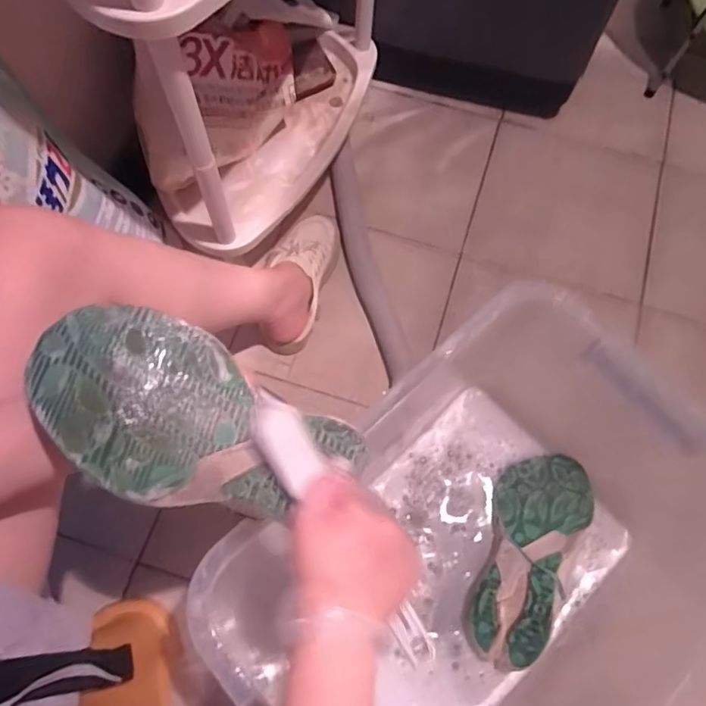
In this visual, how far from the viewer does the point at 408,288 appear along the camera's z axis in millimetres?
906

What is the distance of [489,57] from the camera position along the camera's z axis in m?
0.966

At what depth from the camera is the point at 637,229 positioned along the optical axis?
3.258 ft

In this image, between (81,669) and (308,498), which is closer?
(308,498)

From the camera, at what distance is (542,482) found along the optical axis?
2.273 feet

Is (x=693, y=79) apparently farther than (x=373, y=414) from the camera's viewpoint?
Yes

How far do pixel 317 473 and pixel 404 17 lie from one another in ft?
2.810

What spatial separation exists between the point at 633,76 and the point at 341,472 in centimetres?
108.2

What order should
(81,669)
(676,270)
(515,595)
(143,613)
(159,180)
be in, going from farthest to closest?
(676,270), (159,180), (143,613), (515,595), (81,669)

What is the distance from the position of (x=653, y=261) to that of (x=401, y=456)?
587 mm

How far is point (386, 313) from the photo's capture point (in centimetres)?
89.3

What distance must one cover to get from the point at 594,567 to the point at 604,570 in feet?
0.038

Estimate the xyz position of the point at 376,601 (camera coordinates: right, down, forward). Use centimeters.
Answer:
(1.5, 15.7, 35.0)

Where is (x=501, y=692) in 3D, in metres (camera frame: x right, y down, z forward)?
(0.169, 0.386, 0.632)

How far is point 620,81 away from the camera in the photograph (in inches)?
42.45

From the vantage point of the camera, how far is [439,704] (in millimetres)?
633

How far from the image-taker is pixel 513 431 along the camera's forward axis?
751 mm

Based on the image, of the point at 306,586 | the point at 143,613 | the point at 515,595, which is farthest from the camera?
the point at 143,613

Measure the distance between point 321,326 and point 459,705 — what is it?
1.738ft

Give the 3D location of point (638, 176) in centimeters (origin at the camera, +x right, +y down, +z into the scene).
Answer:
(53.2, -32.7, 103.4)

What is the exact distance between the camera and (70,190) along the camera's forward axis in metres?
0.650

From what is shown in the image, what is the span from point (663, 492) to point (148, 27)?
75.2 cm

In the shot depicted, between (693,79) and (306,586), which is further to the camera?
(693,79)
